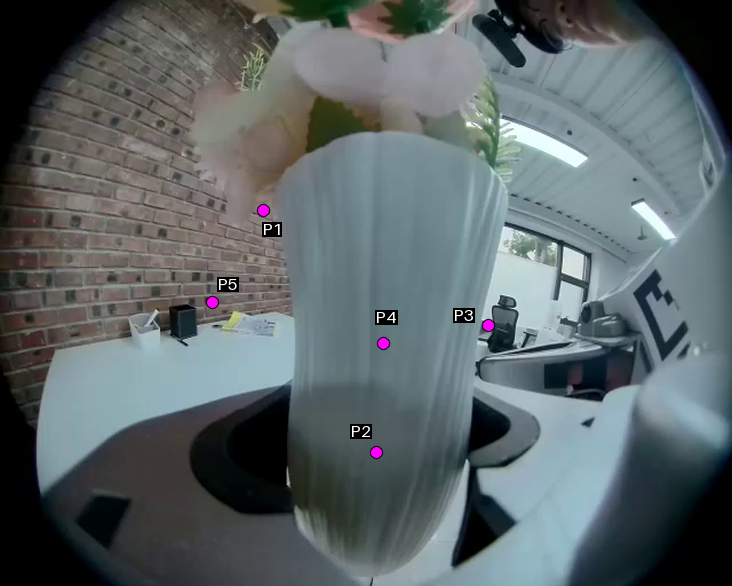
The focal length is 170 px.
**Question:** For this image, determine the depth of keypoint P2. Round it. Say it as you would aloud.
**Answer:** five centimetres

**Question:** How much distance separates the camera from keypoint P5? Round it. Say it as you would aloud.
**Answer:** seventy-one centimetres

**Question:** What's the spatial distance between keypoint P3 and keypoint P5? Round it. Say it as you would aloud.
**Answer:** three hundred sixty-seven centimetres

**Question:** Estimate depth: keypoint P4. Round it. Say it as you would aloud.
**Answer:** five centimetres

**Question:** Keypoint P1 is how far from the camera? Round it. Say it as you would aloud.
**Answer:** ninety centimetres

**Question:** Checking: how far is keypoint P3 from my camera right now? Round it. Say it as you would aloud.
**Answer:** two hundred seventy-five centimetres

